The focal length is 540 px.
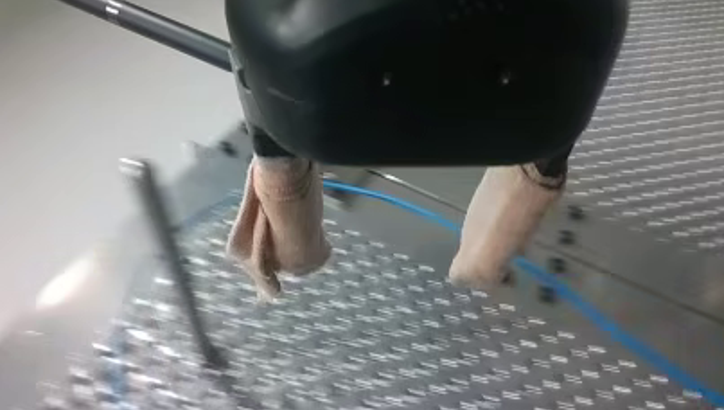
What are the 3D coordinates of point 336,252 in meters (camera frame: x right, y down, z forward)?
(-0.018, 0.034, 0.392)

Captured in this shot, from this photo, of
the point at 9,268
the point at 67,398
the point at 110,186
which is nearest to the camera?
the point at 67,398

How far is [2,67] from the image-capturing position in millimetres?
510

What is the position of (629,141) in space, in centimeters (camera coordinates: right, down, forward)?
(24.6, -5.9, 50.4)

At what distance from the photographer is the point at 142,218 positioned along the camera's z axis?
0.40m

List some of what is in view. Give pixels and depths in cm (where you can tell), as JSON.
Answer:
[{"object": "blue cable", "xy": [599, 317]}, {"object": "thin post", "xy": [171, 256], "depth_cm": 25.4}]

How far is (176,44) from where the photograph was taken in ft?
2.02

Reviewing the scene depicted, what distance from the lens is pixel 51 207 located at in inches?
15.78

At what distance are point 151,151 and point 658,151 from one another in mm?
444

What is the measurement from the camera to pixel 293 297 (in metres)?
0.36

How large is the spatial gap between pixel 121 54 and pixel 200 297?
30.5cm

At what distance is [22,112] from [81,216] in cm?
14.2

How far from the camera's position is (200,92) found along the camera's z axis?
20.14 inches

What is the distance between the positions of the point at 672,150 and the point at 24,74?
1.960ft

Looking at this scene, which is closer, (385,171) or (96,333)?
(96,333)

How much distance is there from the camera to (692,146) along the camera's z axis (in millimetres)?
506

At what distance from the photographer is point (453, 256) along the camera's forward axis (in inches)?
15.63

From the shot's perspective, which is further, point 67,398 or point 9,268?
point 9,268
